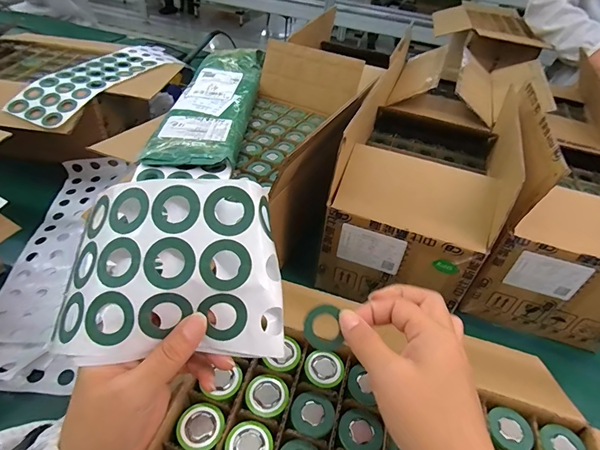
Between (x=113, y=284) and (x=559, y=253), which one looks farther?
(x=559, y=253)

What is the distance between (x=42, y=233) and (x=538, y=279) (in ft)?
2.315

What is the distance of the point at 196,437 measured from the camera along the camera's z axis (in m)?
0.259

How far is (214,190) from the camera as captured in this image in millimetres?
238

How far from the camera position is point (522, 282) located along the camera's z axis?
1.558 ft

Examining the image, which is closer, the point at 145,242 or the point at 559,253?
the point at 145,242

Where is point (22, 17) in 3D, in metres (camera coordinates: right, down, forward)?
(-1.072, -0.803, 1.446)

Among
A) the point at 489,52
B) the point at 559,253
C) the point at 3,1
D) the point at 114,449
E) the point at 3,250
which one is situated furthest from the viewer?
the point at 3,1

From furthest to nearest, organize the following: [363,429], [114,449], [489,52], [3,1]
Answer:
[3,1] > [489,52] > [363,429] > [114,449]

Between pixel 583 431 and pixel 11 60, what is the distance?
100.4 centimetres

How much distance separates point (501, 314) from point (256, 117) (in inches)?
18.94

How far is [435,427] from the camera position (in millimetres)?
189

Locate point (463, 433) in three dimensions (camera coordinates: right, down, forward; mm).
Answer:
(81, 103, 185)

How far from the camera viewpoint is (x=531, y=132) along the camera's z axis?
0.469 m

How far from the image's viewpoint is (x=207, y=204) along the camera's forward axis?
0.235 meters

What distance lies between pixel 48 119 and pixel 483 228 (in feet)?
2.155

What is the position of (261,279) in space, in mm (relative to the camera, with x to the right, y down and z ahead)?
(-24, 34, 237)

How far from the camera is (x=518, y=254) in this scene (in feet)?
1.485

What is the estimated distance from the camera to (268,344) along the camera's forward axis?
0.238m

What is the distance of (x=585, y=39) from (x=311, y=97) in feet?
2.272

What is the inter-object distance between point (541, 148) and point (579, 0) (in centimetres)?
73.6

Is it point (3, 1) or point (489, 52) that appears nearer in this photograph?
point (489, 52)

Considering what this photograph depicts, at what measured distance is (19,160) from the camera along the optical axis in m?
0.657
